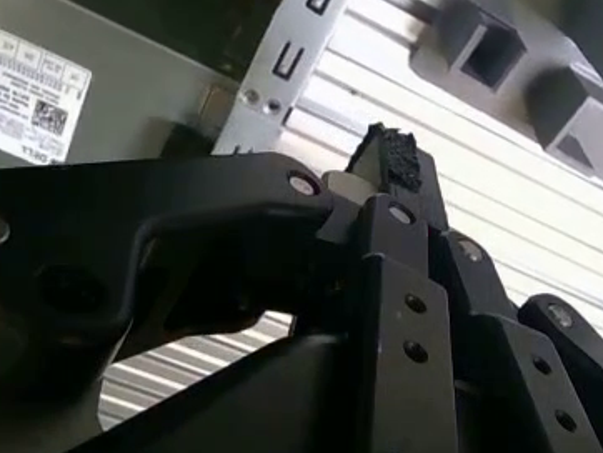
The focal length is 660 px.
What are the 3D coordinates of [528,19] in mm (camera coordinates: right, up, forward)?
(121, 110, 334)

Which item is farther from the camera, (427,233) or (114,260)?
(427,233)

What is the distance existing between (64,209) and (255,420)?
34mm

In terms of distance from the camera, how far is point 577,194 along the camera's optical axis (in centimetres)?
39.9

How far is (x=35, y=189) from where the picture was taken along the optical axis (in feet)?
0.274

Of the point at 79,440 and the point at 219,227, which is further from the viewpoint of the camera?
the point at 219,227

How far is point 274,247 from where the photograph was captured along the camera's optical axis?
0.348 ft

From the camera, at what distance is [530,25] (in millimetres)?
336

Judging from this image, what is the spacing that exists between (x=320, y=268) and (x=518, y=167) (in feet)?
1.030

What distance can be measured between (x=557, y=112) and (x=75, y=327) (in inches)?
12.57

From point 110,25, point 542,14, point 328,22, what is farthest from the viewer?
point 542,14

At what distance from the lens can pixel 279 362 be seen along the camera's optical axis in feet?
0.266

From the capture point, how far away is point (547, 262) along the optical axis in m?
0.431

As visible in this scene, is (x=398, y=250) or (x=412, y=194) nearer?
(x=398, y=250)

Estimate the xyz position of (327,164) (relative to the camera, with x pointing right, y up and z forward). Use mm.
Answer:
(16, 38, 403)

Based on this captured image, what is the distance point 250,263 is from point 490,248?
35.0cm

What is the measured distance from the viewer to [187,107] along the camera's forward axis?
216 millimetres

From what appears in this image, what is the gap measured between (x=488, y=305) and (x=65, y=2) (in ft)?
0.526

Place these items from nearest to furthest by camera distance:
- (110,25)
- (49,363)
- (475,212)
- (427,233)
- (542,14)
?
(49,363) → (427,233) → (110,25) → (542,14) → (475,212)

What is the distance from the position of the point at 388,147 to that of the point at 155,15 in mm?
112

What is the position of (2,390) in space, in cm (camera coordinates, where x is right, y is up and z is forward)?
(-3.0, -1.7, 7.1)

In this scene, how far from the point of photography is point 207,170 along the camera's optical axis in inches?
4.02

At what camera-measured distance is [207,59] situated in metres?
0.212
